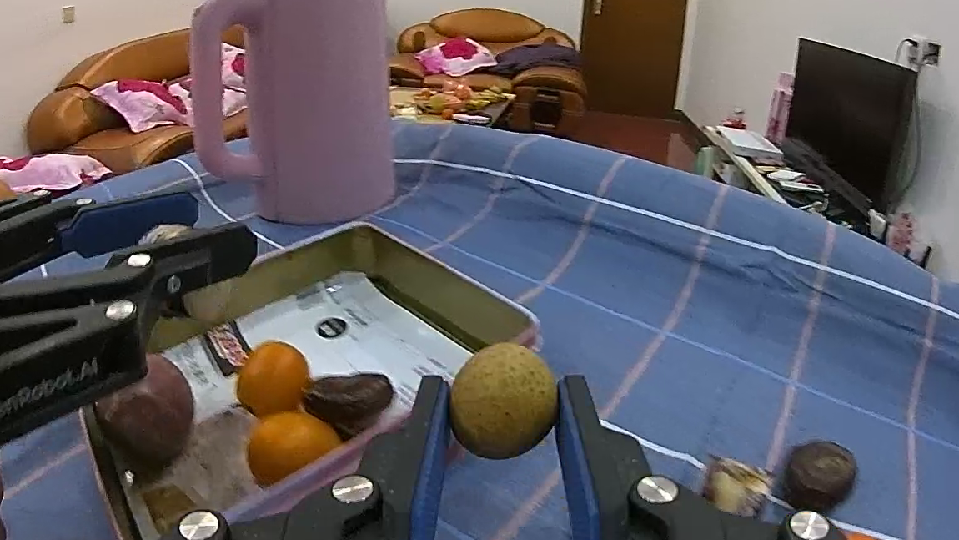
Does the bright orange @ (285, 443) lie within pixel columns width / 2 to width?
No

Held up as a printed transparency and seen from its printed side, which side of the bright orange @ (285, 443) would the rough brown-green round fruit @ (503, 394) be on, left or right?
Right

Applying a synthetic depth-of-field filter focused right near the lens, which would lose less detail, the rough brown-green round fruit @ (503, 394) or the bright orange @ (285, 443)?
The rough brown-green round fruit

